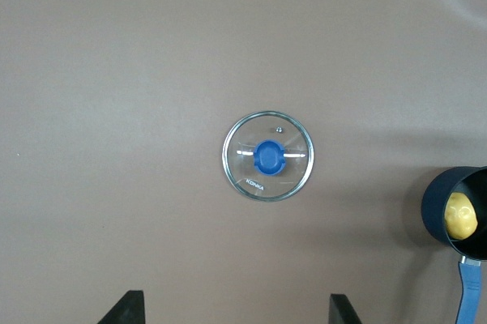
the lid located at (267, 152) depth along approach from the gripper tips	0.393 metres
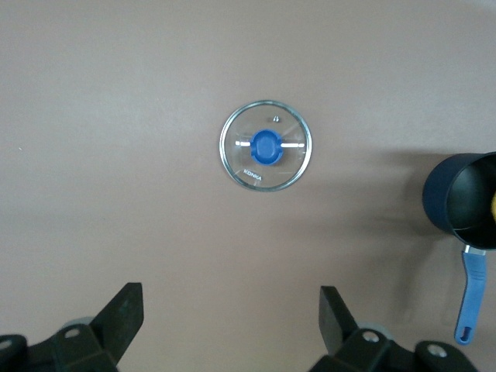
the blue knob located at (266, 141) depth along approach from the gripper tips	0.364 metres
